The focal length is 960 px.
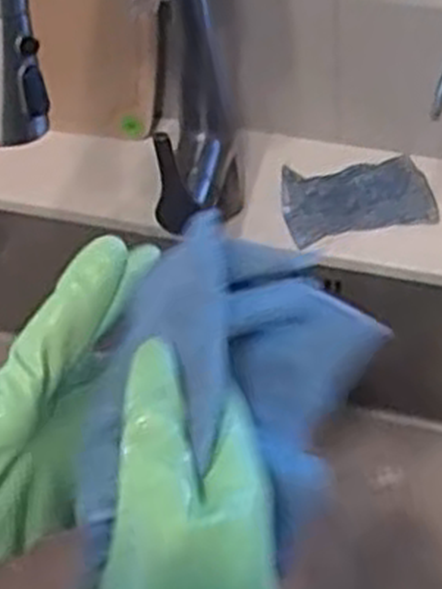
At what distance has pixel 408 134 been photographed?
891 mm

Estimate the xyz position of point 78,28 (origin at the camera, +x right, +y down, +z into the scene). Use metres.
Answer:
(-0.124, -0.231, 0.828)

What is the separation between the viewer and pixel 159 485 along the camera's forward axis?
0.37 meters

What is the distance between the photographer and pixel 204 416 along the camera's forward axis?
1.311 ft

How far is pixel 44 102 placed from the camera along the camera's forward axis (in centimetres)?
58.1

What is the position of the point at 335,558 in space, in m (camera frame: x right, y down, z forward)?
(0.113, 0.254, 0.977)

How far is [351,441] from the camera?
987 mm

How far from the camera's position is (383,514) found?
970 mm

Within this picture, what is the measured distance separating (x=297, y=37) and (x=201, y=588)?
595mm

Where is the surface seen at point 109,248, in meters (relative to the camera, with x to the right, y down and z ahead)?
(-0.050, -0.021, 0.444)

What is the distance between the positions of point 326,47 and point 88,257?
0.47 m

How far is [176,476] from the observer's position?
37.4cm

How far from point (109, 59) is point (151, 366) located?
20.72 inches

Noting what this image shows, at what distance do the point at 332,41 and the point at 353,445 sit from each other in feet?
1.32

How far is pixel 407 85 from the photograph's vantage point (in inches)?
33.92

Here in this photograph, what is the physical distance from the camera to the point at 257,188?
94.9cm

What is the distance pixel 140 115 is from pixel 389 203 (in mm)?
258

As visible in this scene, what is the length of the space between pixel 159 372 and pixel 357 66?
534 millimetres
